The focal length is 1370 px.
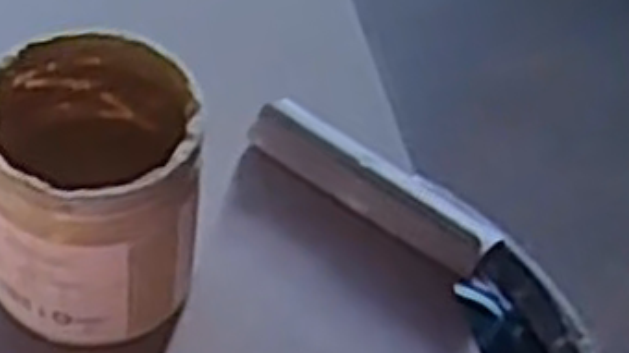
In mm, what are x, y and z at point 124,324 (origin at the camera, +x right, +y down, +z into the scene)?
(-71, 55, 512)

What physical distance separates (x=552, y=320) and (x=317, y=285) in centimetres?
9.9

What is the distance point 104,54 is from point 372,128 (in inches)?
5.59

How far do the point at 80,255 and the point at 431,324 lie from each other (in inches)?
5.75

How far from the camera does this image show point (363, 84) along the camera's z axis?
24.56 inches

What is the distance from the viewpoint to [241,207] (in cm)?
57.2

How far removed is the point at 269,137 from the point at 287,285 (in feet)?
0.230

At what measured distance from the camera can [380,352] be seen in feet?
1.777

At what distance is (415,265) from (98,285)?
0.135m

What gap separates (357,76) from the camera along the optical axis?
624 millimetres

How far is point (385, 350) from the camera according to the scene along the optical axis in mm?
542

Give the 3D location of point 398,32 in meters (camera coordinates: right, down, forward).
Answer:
(0.080, -0.138, 1.306)

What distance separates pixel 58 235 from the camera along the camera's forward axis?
47.0cm

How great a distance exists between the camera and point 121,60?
20.03 inches

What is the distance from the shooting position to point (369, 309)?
1.808 ft

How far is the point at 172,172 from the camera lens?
472 mm

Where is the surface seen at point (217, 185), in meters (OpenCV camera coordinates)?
(-0.041, 0.004, 0.578)

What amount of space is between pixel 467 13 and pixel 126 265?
2.806ft
